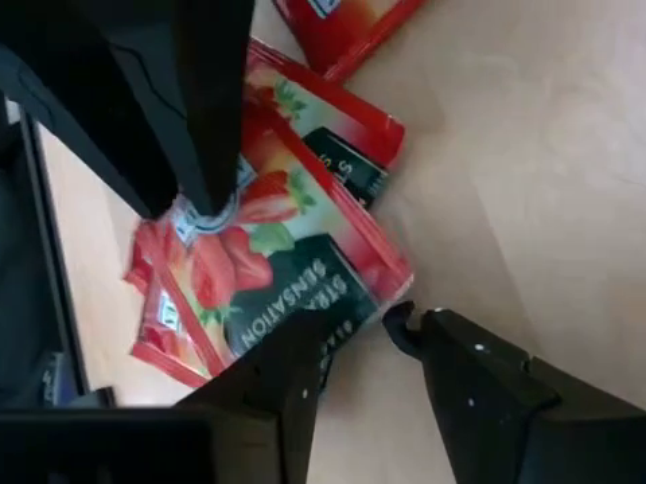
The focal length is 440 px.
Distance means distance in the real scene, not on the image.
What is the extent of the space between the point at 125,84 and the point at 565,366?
0.13 meters

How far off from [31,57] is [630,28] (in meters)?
0.13

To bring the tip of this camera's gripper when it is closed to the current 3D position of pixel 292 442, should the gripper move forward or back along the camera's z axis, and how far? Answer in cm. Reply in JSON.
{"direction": "back", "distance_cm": 4.1}

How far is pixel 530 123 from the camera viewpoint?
94 mm

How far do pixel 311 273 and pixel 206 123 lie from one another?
0.04 metres

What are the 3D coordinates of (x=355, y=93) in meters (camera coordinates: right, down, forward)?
(0.009, -0.040, 0.118)

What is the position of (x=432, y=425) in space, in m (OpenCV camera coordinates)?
(0.026, 0.044, 0.105)

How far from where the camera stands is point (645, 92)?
82 millimetres

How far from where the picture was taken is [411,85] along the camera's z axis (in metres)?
0.11

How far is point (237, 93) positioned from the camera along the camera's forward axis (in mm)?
112

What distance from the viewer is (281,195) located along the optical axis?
4.59 inches

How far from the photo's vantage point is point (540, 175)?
93 millimetres

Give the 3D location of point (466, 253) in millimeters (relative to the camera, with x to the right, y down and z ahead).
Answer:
(33, 3, 101)

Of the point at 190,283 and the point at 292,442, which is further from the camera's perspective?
the point at 190,283

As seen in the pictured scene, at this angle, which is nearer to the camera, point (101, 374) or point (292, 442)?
point (292, 442)

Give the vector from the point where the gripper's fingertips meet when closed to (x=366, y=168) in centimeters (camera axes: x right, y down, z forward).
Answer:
(-0.2, -3.7, 0.0)

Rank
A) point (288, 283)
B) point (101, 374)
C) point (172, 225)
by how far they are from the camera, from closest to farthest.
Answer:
point (288, 283) → point (172, 225) → point (101, 374)

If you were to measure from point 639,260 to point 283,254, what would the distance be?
0.257 ft

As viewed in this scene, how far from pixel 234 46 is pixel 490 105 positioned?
0.201 ft

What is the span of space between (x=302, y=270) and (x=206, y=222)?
0.04 meters

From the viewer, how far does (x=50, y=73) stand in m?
0.10

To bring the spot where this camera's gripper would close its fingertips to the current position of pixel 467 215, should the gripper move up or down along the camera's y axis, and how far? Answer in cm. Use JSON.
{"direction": "up", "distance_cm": 2.5}

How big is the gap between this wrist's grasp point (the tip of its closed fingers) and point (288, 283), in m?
0.02

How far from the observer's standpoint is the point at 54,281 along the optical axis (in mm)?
210

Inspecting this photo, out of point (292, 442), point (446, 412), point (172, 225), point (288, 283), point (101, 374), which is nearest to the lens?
point (292, 442)

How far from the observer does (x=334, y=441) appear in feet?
0.40
